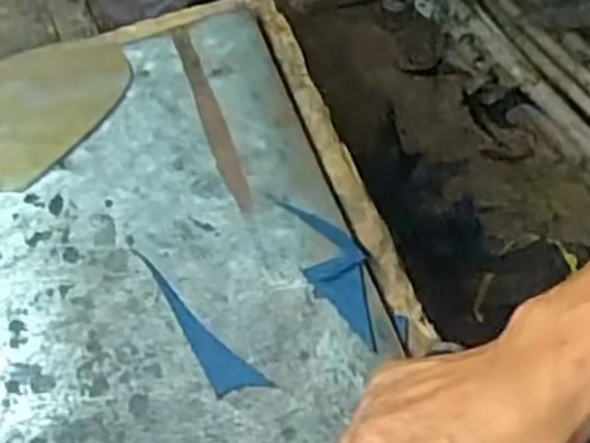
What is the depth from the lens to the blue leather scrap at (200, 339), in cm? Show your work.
Edge pixels: (132, 250), (271, 388)
True span parallel to the image plane ≈ 10.1 cm
Span in pixels = √((271 − 132)² + (388 − 250)²) = 196 px
Focal length ≈ 900 px
Depth = focal length × true span / span in pixels = 900 × 10.1 / 196 = 46.4 cm
